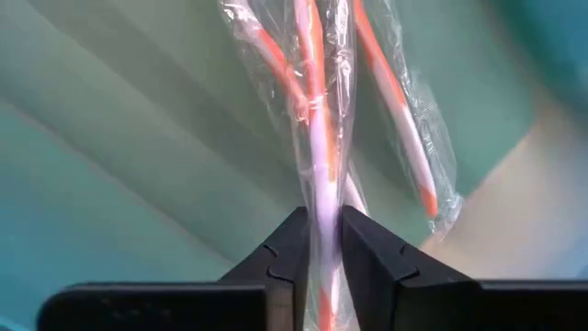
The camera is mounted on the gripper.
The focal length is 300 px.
Determine how far the end effector tips are from the wrapper at pixel (x=419, y=136).
[1] 170 millimeters
[2] 52 millimeters
[3] 94 millimeters

2

